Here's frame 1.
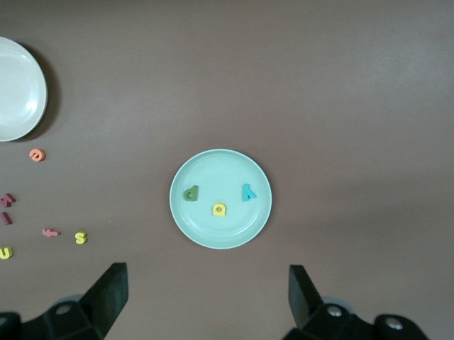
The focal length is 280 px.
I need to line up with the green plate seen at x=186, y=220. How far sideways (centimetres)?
7.1 centimetres to the left, roughly.
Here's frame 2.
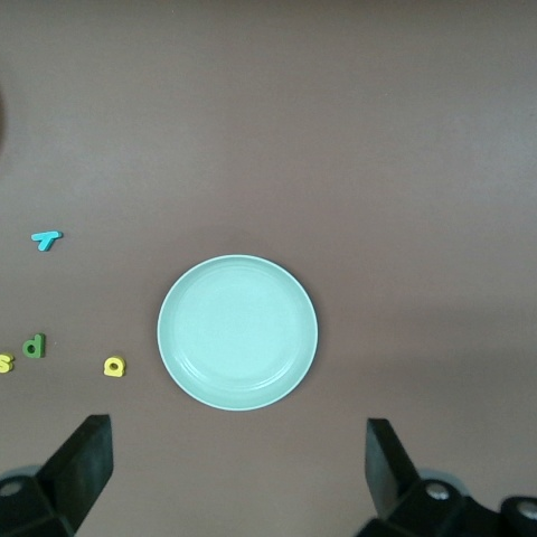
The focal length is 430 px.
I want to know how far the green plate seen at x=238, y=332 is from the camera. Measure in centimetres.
55.8 centimetres from the camera.
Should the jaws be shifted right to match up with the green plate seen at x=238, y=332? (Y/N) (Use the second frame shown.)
N.
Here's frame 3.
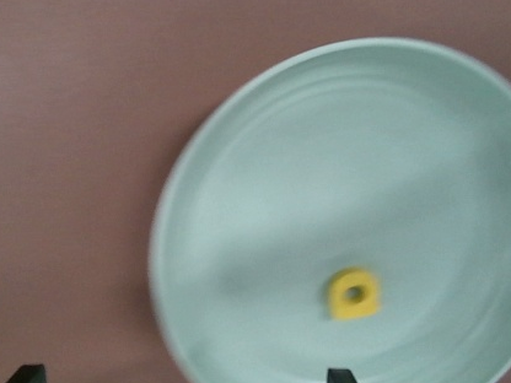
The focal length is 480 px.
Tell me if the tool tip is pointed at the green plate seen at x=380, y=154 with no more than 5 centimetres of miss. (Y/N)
N.
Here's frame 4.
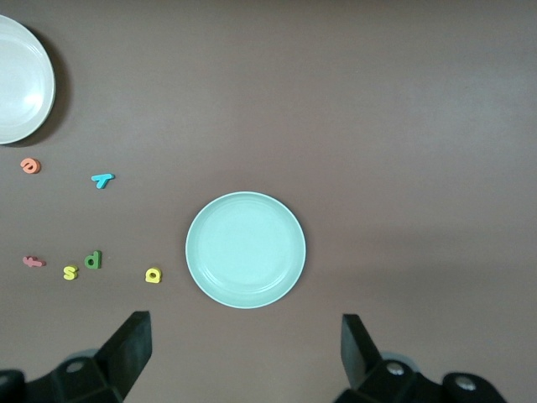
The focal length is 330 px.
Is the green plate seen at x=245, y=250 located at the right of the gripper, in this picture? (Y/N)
N.
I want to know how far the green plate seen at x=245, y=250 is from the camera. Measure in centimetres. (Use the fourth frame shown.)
Around 55.7 centimetres.
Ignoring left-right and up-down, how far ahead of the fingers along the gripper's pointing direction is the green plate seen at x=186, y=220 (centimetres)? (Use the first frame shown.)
38.4 centimetres.
